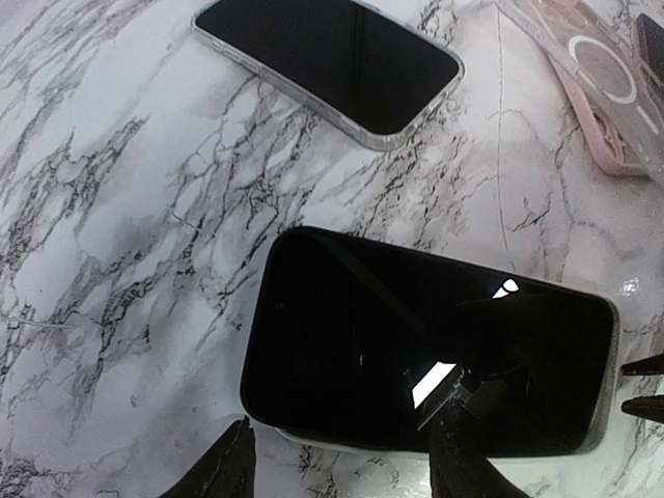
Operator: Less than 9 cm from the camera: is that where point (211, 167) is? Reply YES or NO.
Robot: NO
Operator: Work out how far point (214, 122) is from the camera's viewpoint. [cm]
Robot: It's 15.9 cm away.
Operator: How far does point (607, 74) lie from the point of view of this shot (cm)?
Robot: It's roughly 14.9 cm from the lens.
